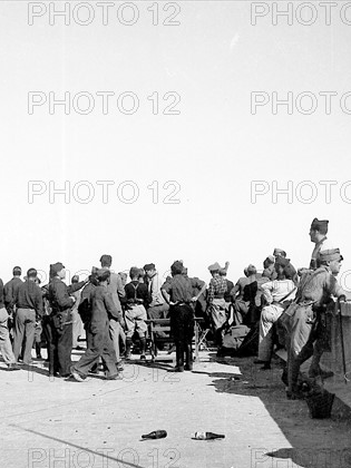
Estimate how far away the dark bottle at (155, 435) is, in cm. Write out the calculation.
Edge pixels: (141, 436), (167, 433)
Real span ~ 28.4 cm
Apparent span = sqrt((167 - 141)**2 + (436 - 433)**2) = 26 px
Focal length ~ 880 px
Depth = focal length * real span / apparent span = 880 * 28.4 / 26 = 961.2 cm
